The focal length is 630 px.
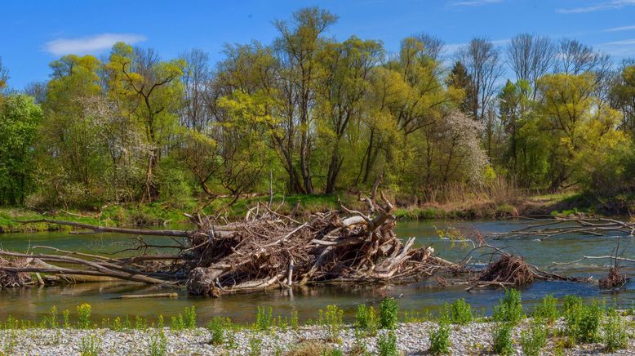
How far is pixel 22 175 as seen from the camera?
5109 cm

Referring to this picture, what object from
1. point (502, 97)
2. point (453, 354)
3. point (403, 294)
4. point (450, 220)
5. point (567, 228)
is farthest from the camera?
point (502, 97)

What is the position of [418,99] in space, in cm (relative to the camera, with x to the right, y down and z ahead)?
(815, -637, 5128)

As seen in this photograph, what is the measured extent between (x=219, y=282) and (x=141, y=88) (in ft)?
124

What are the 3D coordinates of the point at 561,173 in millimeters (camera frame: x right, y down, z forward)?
(22311, -410, 57875)

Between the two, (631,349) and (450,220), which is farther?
(450,220)

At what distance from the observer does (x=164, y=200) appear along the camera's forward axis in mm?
48750

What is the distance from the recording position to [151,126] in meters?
51.9

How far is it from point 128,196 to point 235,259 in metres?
34.3

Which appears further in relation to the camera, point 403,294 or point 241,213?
point 241,213

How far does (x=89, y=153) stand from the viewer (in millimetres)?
48719

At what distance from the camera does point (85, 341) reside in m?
10.2

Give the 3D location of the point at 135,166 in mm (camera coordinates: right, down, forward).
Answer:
(-13729, -833, 47938)

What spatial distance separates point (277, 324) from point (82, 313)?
3563 millimetres

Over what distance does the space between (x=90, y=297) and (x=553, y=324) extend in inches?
457

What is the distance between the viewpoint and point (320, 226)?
18.8m

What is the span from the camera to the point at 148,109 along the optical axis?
169 feet

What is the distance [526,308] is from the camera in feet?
44.1

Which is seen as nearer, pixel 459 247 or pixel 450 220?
pixel 459 247

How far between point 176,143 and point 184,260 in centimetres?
3480

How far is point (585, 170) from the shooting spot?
1660 inches

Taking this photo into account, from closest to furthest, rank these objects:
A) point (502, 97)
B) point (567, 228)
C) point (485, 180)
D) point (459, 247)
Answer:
point (567, 228)
point (459, 247)
point (485, 180)
point (502, 97)

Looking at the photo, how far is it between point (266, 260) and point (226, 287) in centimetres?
135
